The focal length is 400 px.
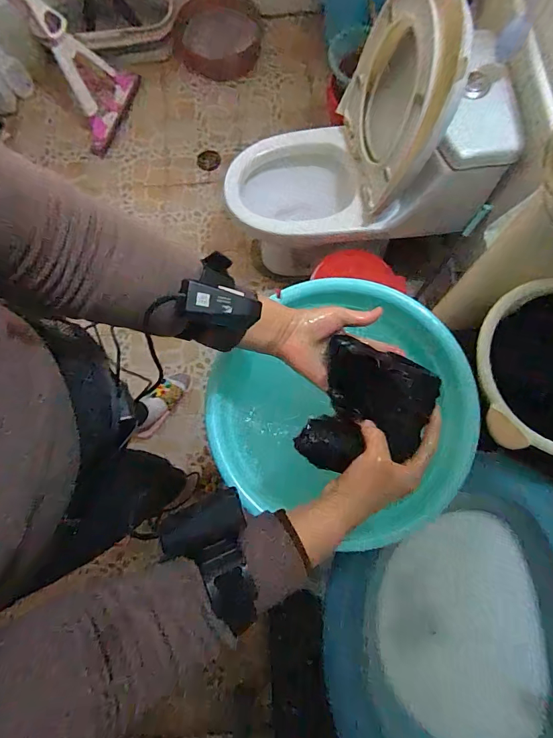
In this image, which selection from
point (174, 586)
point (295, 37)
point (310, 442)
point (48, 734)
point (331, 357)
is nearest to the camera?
point (48, 734)

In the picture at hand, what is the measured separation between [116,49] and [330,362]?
5.408 feet

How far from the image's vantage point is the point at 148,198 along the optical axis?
1470mm

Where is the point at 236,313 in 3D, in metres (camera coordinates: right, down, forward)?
(-0.035, -0.050, 0.361)

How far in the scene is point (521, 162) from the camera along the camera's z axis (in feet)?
2.524

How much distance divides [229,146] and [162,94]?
332 millimetres

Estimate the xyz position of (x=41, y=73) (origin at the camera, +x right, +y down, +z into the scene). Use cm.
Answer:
(-83.1, -104.6, 144.2)

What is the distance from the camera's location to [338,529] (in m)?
0.368

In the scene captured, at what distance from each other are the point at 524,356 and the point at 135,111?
1.591 metres

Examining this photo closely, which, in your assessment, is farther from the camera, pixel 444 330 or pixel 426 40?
pixel 426 40

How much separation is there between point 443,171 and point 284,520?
0.825m

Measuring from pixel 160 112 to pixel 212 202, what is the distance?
40.9 cm

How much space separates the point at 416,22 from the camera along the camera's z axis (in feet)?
2.538

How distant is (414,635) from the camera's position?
2.080 feet

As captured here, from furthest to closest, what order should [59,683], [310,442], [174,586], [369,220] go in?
[369,220] → [310,442] → [174,586] → [59,683]

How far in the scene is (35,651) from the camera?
0.901ft

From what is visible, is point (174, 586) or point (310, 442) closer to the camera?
point (174, 586)

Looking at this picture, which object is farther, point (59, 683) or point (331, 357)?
point (331, 357)

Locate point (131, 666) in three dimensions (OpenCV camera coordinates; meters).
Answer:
(-0.102, 0.210, 0.289)

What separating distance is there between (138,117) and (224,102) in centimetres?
32.4

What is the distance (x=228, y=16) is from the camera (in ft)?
4.787

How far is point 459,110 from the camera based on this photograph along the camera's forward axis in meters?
0.824

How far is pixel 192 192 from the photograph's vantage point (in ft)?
4.824
